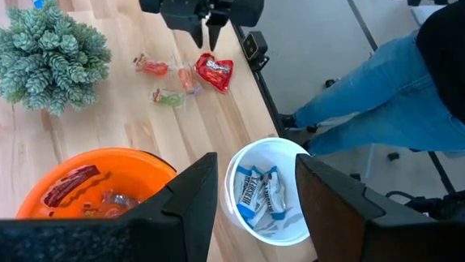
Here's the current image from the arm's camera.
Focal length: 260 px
Q1. The orange bucket seen at column 126, row 172 sits toward which compass direction, west or east, if this photo was taken with the camera level and looking south?
A1. East.

Q2. Answer false or true: in the wrist camera view, the gripper is to the left of the red packet seen at column 214, row 70.
A2. False.

Q3. In a 180-degree rotated copy of this photo, is the gripper to the left of the red packet seen at column 214, row 70?
A3. Yes.

